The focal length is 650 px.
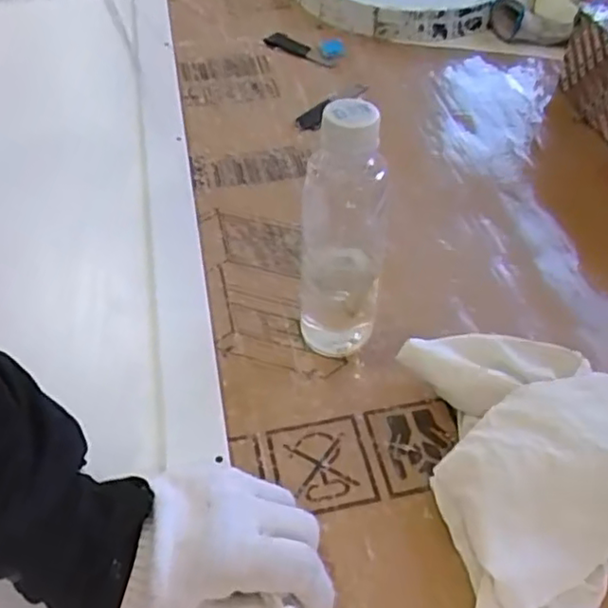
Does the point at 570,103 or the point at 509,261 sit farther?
the point at 570,103

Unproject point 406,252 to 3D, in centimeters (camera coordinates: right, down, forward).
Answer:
(8.8, -4.4, 55.2)

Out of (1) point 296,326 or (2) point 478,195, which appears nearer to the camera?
(1) point 296,326

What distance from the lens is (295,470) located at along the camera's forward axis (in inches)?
16.25

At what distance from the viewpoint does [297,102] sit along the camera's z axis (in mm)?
695

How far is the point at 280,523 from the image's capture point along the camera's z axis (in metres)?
0.336

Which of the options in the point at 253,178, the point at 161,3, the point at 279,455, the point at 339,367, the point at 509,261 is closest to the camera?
the point at 279,455

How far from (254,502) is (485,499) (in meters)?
0.127

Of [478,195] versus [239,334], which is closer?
[239,334]

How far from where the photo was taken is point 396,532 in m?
0.386

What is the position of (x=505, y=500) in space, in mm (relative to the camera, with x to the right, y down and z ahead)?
(110, 108, 353)

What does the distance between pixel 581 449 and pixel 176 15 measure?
0.697 metres

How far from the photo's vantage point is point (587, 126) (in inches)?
24.79

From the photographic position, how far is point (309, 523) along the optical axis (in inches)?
13.50

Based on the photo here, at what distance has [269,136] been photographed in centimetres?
64.2

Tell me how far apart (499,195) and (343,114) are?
26.2 centimetres

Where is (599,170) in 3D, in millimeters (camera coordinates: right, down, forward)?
(273, -123, 598)

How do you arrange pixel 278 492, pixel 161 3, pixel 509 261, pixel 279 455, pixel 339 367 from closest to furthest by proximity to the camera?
pixel 278 492 → pixel 279 455 → pixel 339 367 → pixel 509 261 → pixel 161 3

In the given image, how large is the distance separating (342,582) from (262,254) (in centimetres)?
27.0

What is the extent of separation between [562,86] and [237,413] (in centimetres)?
48.5

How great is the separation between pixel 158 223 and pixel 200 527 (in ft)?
1.083

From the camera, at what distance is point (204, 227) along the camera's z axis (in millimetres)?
560

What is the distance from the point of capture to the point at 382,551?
0.380m
